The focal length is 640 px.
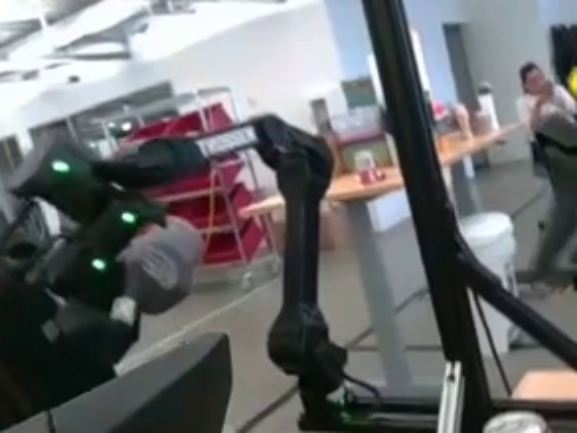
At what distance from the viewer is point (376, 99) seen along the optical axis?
3.16 meters

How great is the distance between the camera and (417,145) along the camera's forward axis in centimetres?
68.7

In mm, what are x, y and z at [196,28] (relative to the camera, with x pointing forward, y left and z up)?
(5534, 718, 1538)

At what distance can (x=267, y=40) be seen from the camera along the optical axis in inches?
212.31

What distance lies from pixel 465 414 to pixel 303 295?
27.1 cm

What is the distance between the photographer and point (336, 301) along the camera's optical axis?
4.21 meters

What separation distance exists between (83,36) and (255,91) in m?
1.44

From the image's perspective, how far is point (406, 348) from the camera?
3.19 m

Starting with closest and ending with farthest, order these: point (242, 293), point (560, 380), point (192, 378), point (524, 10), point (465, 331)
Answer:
point (192, 378)
point (465, 331)
point (560, 380)
point (524, 10)
point (242, 293)

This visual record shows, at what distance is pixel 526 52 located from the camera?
15.299 ft

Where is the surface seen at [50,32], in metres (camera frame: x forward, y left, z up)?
(5.601, 1.865, 1.470)

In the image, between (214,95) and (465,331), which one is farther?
(214,95)

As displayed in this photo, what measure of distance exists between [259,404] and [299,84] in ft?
9.68

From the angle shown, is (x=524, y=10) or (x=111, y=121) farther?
(x=111, y=121)

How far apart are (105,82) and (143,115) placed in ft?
1.30

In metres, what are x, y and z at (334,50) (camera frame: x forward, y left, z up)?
(5.245, -0.396, 1.338)

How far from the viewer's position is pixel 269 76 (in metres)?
5.42

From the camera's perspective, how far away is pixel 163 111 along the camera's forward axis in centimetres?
562.9

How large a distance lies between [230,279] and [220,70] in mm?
1745

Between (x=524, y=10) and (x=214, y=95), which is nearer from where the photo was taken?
(x=524, y=10)

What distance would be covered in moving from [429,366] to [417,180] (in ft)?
8.07

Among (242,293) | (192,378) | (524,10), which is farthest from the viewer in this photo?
(242,293)

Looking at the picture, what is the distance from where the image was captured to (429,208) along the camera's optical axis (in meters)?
0.70
